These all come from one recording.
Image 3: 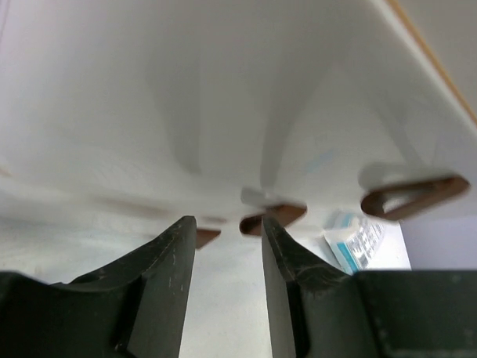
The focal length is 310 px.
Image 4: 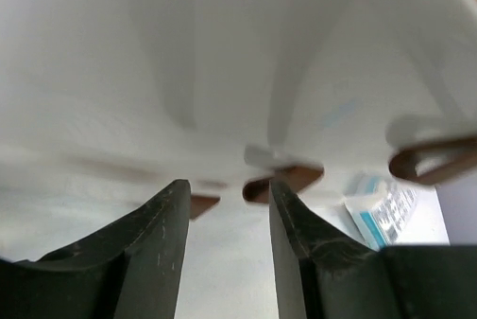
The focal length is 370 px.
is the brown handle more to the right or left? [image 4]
right
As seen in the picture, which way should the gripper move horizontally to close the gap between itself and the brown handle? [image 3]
right
